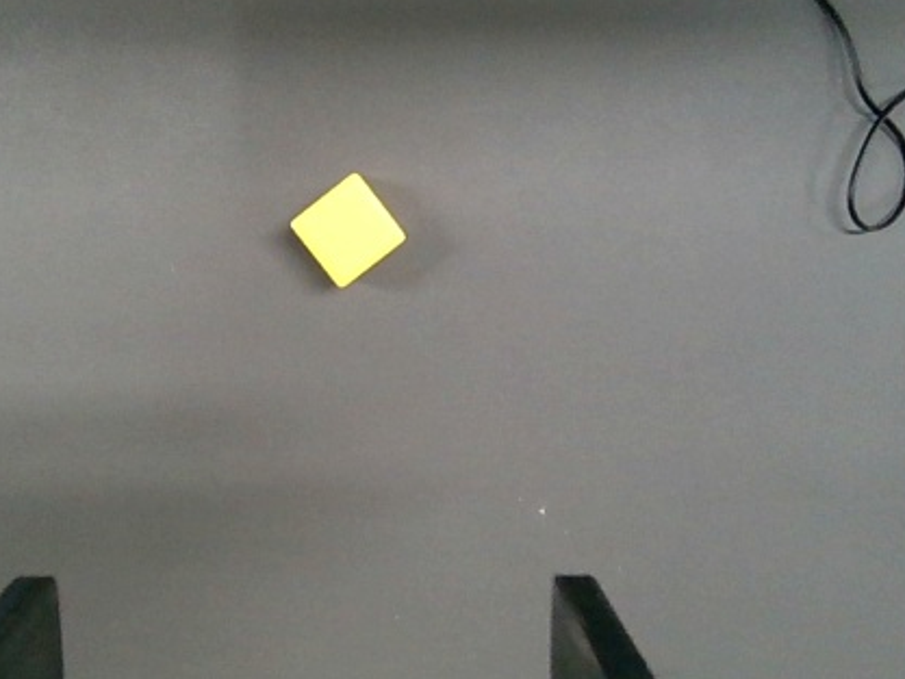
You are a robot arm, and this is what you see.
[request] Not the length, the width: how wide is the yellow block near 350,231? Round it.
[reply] 5 cm
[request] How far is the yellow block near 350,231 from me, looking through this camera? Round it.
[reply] 50 cm
